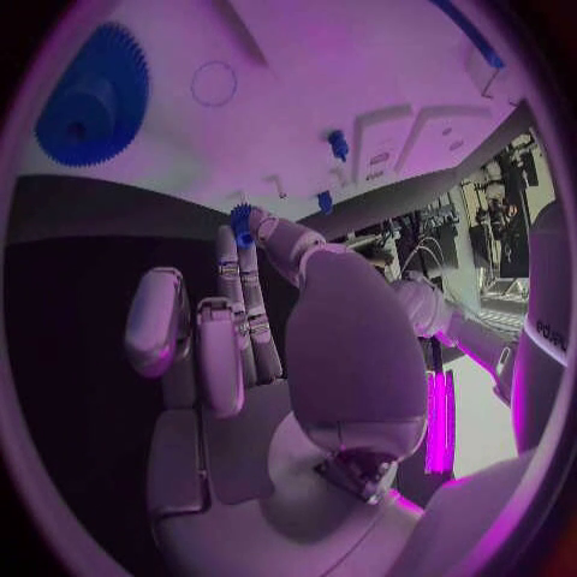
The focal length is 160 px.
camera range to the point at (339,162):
6 inches
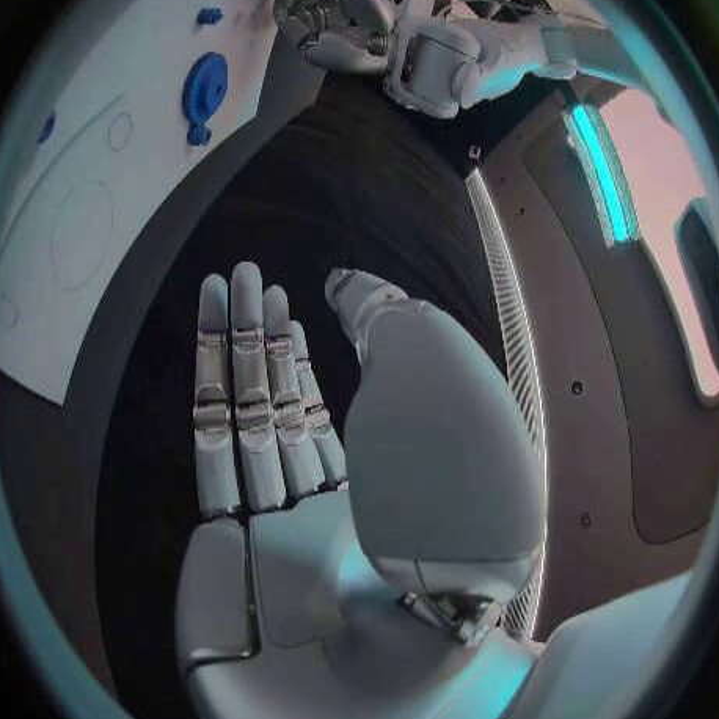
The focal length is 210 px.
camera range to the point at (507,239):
56 inches
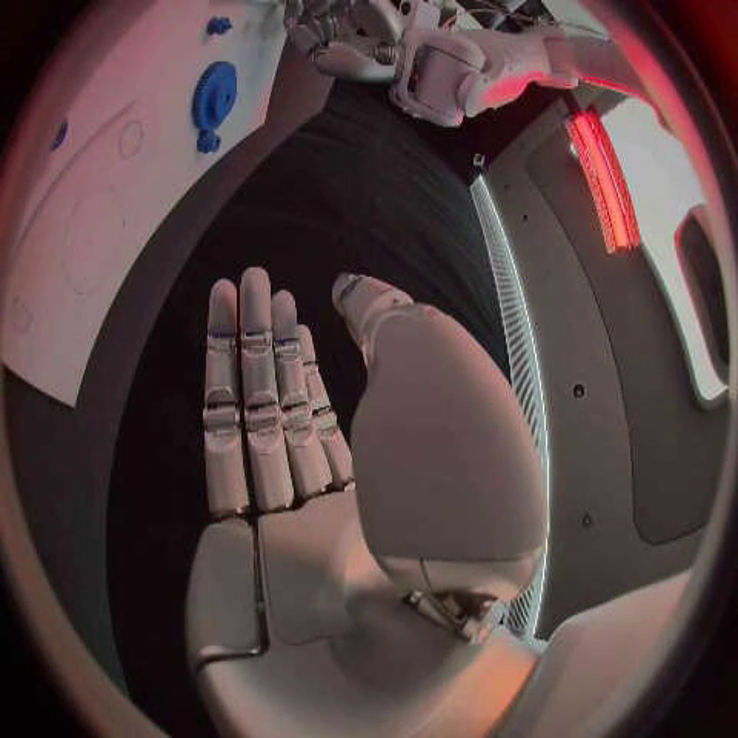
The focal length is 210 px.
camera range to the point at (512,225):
55 inches
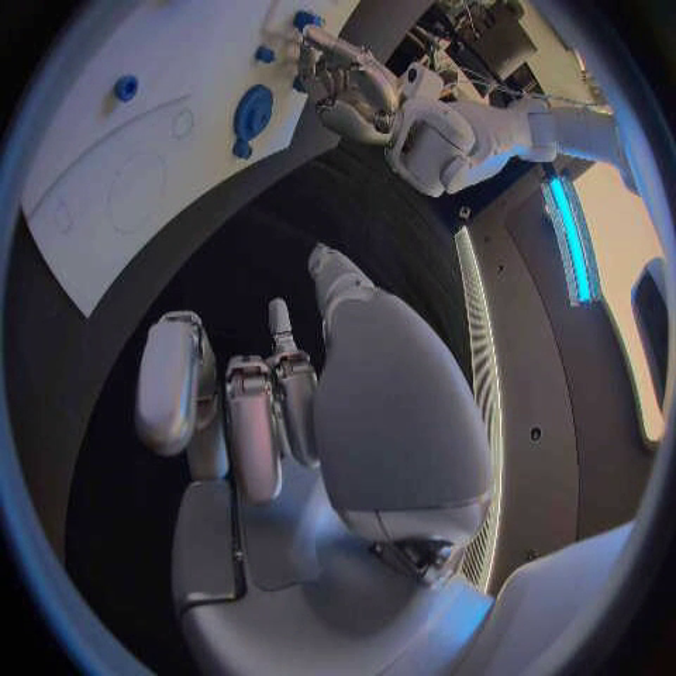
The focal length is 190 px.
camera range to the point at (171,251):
7 inches
